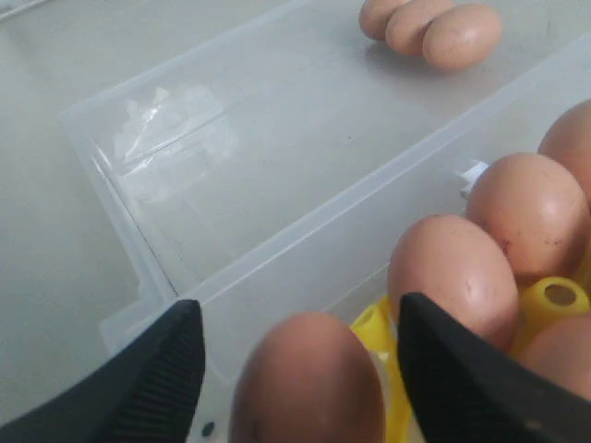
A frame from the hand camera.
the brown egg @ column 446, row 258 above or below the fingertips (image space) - Above.
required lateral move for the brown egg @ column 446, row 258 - Right.
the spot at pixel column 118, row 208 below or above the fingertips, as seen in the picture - Above.
